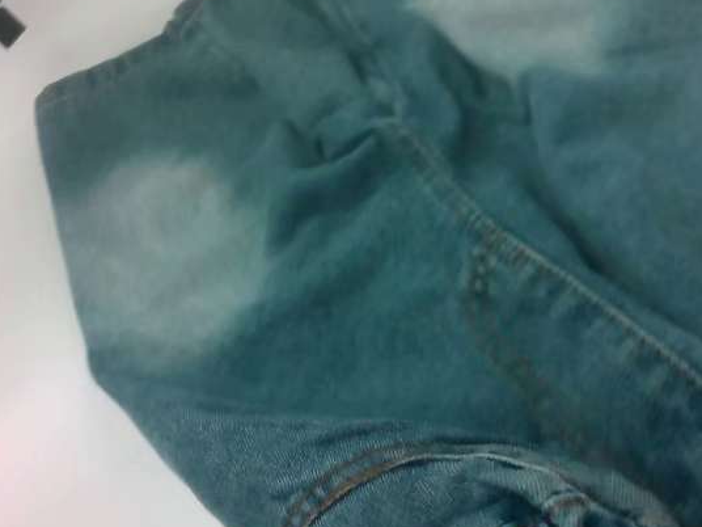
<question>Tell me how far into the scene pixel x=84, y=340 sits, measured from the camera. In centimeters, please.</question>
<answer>Roughly 37.6 cm</answer>
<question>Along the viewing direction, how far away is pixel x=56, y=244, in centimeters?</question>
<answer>Roughly 43.7 cm</answer>
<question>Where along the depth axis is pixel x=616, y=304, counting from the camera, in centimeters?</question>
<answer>Roughly 26.6 cm</answer>
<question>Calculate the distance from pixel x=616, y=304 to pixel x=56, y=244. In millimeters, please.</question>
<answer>Roughly 302 mm</answer>
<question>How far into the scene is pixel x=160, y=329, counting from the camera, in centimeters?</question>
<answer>Roughly 35.8 cm</answer>
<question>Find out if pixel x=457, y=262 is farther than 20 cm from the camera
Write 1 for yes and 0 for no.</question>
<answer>1</answer>
